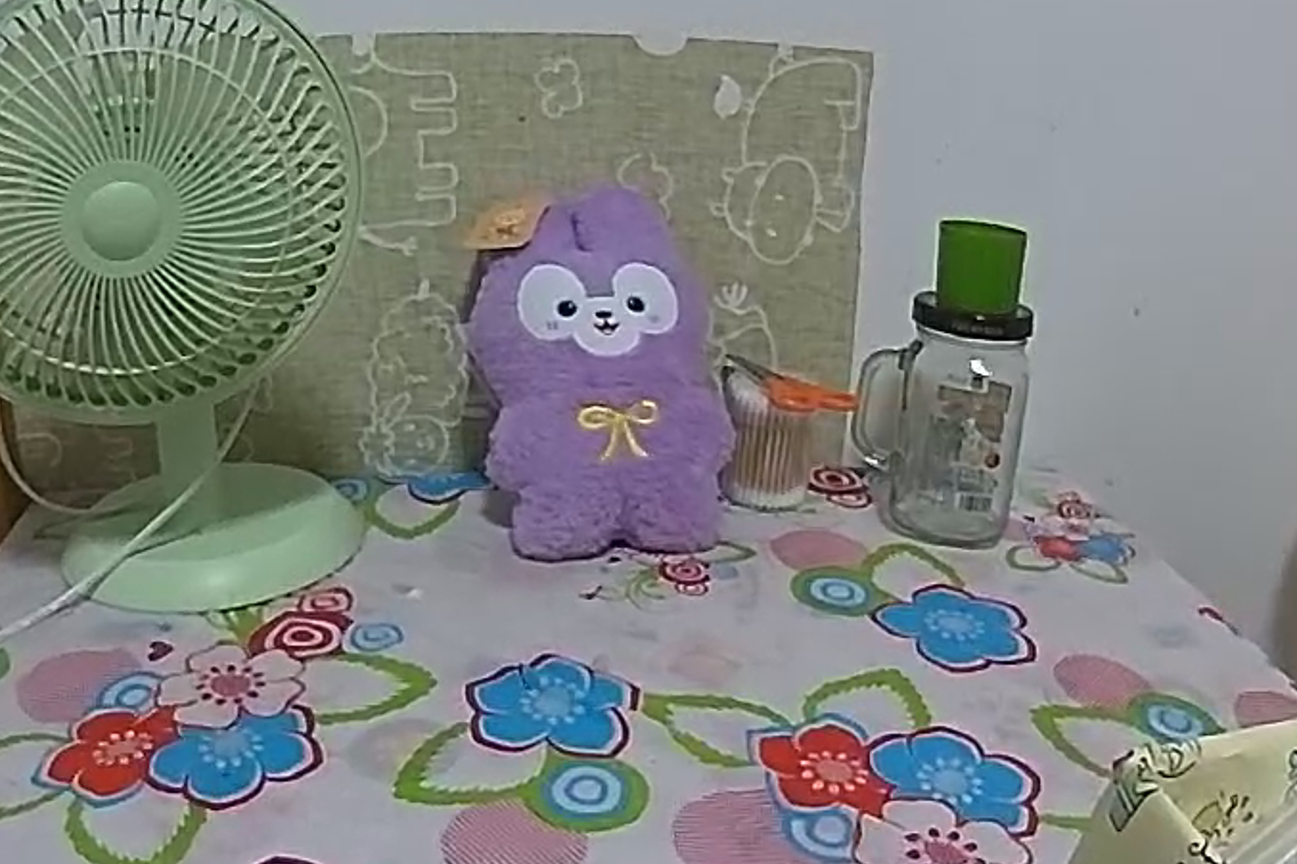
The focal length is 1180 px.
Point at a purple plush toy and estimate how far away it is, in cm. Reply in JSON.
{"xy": [606, 399], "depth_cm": 63.0}
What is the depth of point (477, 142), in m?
0.682
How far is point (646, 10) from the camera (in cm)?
65.2
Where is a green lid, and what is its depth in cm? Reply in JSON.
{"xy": [981, 271], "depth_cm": 60.6}
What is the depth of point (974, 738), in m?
0.488
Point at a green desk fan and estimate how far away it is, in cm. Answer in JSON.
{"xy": [136, 265], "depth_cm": 47.3}
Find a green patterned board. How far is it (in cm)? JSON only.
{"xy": [790, 177], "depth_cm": 70.7}
